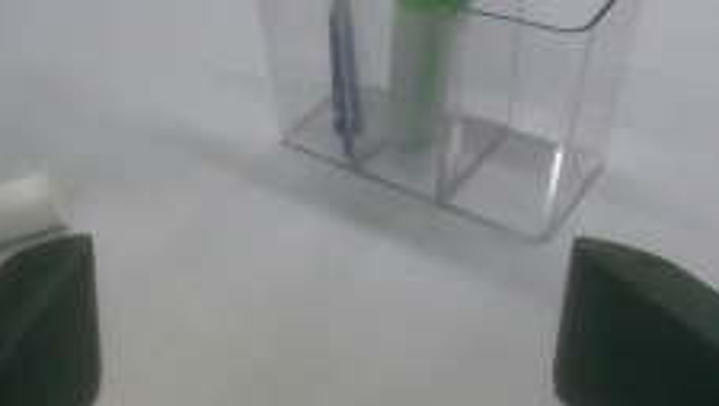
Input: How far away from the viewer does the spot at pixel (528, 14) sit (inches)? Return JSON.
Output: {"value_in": 10.7}
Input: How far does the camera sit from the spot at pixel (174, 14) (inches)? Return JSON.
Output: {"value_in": 16.6}
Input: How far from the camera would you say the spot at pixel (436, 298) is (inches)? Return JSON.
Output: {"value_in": 9.8}
